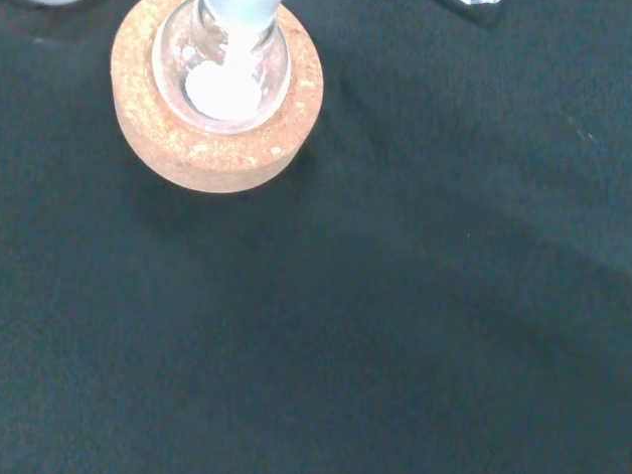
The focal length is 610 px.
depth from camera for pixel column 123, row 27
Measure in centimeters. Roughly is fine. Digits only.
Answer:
22
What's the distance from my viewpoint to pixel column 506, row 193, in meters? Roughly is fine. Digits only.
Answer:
0.28
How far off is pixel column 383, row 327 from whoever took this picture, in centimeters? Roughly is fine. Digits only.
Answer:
25
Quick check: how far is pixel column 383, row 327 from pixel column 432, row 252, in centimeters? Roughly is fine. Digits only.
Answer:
4
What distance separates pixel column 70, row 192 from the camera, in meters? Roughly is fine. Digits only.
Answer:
0.23
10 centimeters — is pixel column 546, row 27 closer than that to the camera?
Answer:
no
